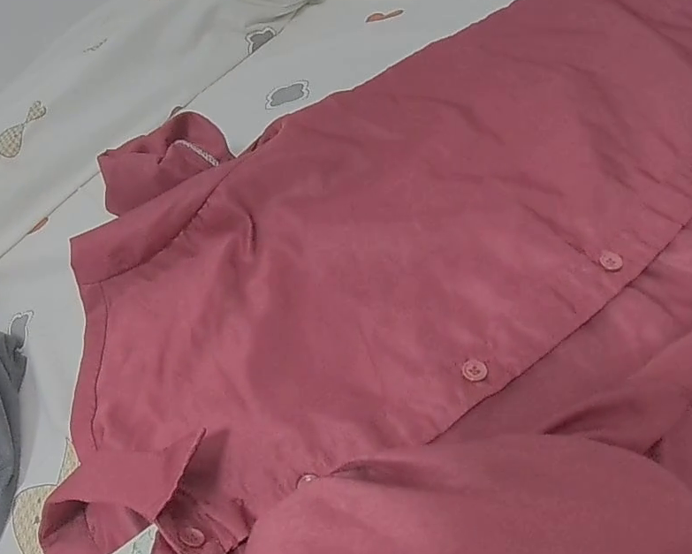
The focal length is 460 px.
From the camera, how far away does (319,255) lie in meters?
0.280

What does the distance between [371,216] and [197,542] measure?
0.206m

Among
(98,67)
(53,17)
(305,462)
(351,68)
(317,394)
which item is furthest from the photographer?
(53,17)

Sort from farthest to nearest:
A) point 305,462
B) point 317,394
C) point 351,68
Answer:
point 351,68 → point 317,394 → point 305,462

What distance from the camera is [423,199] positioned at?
0.933ft

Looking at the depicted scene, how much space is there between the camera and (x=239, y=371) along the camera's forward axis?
0.241 metres

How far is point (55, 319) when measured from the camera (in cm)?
32.5

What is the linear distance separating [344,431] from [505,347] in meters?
0.085

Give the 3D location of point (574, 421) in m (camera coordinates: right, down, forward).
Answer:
(0.097, 0.056, 0.181)

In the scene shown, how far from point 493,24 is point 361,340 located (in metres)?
0.320

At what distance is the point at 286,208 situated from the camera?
307 mm

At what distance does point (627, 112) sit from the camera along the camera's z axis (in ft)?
0.937

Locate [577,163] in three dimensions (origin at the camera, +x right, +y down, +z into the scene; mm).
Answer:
(139, -69, 270)

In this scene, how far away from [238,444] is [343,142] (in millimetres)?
215

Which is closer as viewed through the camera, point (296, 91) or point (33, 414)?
point (33, 414)

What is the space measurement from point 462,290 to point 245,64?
406mm

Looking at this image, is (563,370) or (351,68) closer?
(563,370)

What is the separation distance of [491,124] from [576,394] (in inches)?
7.61

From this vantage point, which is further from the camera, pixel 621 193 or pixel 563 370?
pixel 621 193

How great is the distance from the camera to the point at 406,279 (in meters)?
0.252

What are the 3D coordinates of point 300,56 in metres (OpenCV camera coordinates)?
(-0.041, -0.236, 0.474)

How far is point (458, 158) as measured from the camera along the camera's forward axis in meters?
0.300

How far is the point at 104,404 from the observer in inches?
9.82
